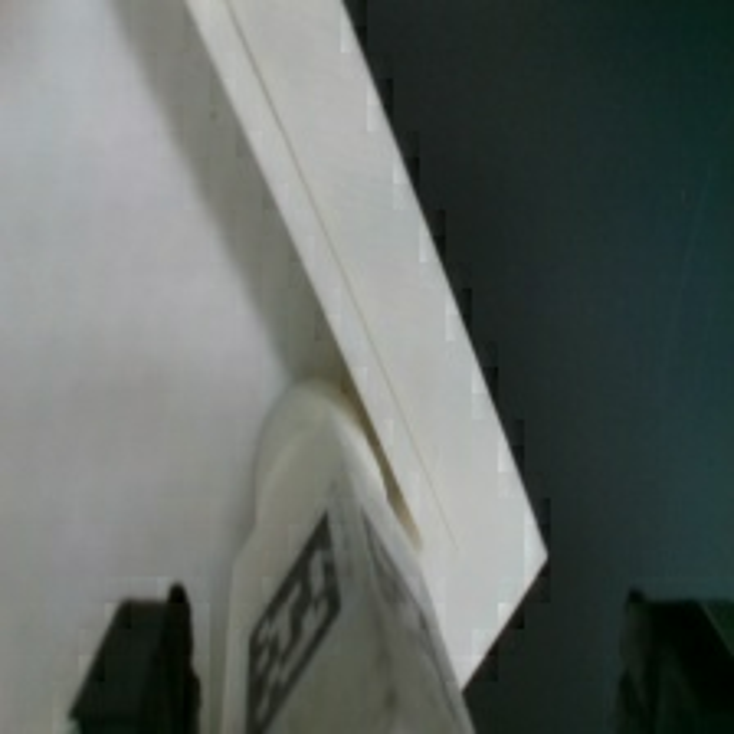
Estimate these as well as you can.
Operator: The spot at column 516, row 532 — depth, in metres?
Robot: The depth is 0.140 metres.
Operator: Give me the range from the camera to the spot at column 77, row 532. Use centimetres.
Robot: Maybe 13.8 centimetres.
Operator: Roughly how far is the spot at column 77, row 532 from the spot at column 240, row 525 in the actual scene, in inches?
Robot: Roughly 1.7 inches in a straight line.
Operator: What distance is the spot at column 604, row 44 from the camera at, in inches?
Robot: The spot at column 604, row 44 sits about 6.4 inches away.
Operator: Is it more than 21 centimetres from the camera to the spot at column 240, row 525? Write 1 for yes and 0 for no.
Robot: 0
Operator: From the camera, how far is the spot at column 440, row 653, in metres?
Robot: 0.095 metres, roughly.
